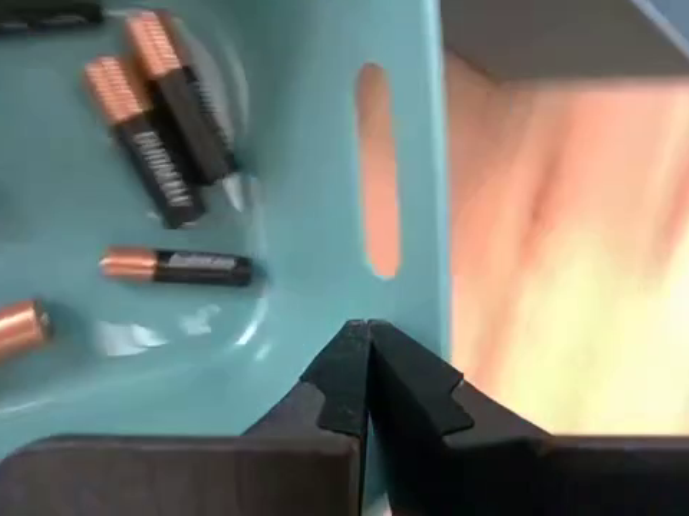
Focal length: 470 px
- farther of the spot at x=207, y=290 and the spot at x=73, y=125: the spot at x=207, y=290
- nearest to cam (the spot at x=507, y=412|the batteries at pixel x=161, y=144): the spot at x=507, y=412
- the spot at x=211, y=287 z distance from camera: 157 millimeters
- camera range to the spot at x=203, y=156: 140 millimeters
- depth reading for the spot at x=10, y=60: 125 millimeters
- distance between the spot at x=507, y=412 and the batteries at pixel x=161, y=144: 119 millimeters
